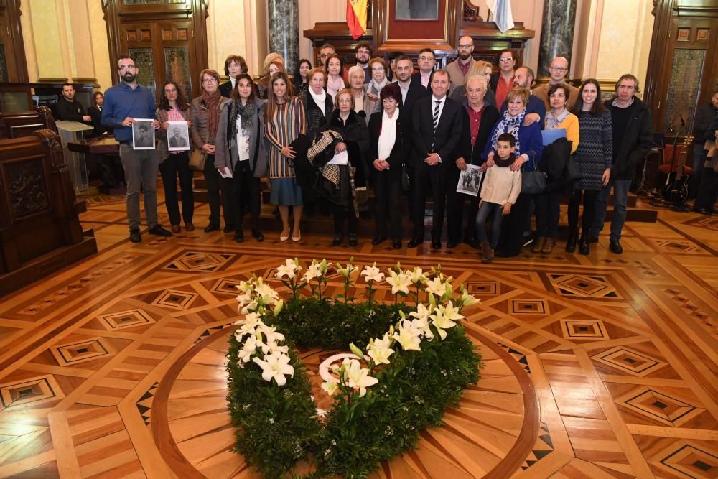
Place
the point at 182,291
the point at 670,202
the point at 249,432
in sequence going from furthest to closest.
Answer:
1. the point at 670,202
2. the point at 182,291
3. the point at 249,432

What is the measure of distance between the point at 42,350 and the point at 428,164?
330cm

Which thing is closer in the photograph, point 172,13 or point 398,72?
point 398,72

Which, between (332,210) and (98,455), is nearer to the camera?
(98,455)

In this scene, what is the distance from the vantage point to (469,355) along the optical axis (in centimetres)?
282

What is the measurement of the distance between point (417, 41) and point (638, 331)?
5.58 m

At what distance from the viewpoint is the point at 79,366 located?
3.00 meters

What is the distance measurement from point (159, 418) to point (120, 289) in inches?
76.5

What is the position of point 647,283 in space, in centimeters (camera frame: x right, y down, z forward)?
(237, 36, 438)

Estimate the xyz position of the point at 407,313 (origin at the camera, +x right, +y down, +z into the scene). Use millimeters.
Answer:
(284, 433, 3115)

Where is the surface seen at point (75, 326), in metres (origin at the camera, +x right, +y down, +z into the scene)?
(-1.87, 0.57, 3.51)

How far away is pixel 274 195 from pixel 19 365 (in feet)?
8.63

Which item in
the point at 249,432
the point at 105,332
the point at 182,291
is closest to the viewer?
the point at 249,432

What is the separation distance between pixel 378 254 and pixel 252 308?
236 centimetres

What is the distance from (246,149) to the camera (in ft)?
16.6

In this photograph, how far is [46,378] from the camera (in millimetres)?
2887

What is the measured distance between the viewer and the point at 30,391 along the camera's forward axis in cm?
275

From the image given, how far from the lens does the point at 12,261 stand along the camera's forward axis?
4.15 m

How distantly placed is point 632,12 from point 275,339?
311 inches

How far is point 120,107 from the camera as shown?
198 inches

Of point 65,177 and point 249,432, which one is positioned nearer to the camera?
point 249,432

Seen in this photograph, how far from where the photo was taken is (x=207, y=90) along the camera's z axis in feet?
17.0

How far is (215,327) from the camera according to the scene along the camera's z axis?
345 centimetres
